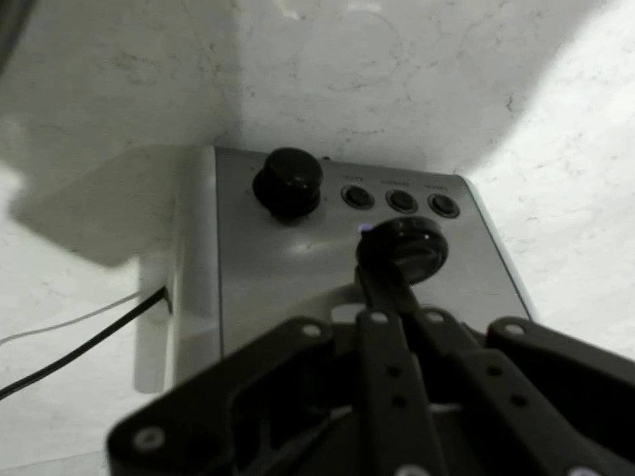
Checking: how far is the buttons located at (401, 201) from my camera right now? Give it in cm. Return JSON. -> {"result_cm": 22.5}
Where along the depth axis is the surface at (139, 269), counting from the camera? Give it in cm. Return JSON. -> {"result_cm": 31.2}
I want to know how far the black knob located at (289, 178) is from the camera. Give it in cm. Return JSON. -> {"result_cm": 19.3}
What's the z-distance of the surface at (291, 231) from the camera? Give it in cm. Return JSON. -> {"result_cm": 20.1}
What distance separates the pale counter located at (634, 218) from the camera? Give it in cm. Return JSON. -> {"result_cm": 35.2}
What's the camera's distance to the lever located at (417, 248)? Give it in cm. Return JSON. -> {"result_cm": 16.2}
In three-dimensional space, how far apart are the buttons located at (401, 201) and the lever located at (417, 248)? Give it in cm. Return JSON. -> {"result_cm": 6.6}
